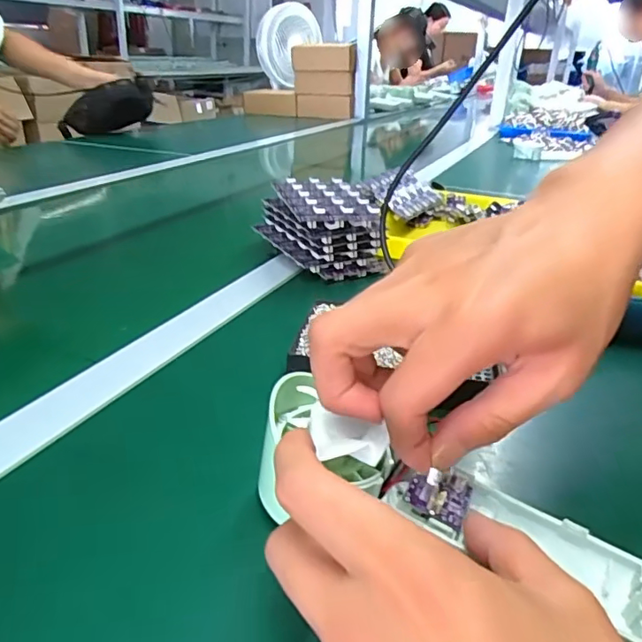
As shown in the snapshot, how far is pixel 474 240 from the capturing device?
0.230m

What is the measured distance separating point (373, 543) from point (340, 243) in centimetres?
37.5

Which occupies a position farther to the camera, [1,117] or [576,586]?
[1,117]

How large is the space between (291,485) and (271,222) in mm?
453

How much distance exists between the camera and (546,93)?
68.39 inches

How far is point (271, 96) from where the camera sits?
1.830 m

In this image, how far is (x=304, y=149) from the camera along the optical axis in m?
1.793

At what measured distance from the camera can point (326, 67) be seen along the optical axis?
1630mm

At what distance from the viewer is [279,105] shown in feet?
6.124

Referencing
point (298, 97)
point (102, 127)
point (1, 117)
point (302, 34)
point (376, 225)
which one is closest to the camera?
point (376, 225)

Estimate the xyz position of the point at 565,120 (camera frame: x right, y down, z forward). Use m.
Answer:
(0.626, -0.513, 1.383)

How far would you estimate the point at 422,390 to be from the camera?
8.09 inches

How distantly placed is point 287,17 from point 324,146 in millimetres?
700

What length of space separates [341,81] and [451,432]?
64.08 inches

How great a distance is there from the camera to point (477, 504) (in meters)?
0.246

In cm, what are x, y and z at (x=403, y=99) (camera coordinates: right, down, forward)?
(32.9, -88.1, 214.9)

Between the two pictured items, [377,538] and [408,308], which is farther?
[408,308]

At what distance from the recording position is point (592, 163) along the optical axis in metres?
0.247

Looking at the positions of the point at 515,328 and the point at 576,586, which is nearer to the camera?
the point at 576,586

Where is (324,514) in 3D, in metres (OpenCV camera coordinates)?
(0.001, 0.058, 0.161)

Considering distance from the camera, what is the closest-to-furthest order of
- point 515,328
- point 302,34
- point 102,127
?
point 515,328 → point 102,127 → point 302,34

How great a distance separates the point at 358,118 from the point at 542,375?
1573mm

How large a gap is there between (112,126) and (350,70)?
728 mm
